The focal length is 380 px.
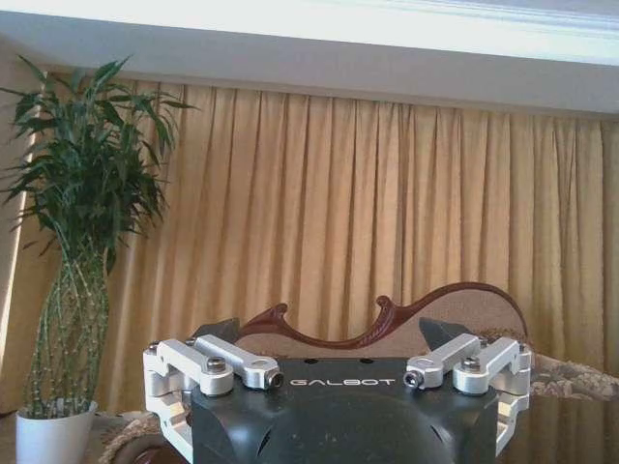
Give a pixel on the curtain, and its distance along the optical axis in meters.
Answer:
(318, 213), 2.646 meters

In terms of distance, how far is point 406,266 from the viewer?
264.9cm

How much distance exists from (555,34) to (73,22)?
2.494 metres

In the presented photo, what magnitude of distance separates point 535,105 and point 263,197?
1.951 m

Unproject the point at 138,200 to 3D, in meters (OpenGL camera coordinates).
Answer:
(-0.993, 0.206, -2.193)

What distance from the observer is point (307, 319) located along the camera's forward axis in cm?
256.3

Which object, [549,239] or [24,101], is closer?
[24,101]

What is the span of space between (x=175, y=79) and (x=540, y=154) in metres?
2.696

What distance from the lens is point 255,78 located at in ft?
8.063

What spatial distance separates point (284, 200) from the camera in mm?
2653

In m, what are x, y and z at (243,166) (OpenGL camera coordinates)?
(-0.471, 0.486, -2.663)

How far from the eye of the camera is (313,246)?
261.4 centimetres

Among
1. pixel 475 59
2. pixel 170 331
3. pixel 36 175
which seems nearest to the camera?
pixel 36 175

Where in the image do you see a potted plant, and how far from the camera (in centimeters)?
[82,241], 188.0 centimeters

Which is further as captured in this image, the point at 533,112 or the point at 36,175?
the point at 533,112

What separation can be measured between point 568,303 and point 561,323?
0.669ft

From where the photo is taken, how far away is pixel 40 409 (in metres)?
1.771

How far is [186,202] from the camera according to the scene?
261.4 centimetres

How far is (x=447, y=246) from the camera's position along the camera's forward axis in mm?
2692
